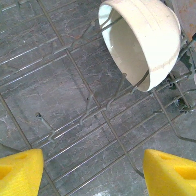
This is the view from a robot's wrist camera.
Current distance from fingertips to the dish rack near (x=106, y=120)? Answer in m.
about 0.154 m
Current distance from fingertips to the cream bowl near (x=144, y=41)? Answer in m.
about 0.105 m
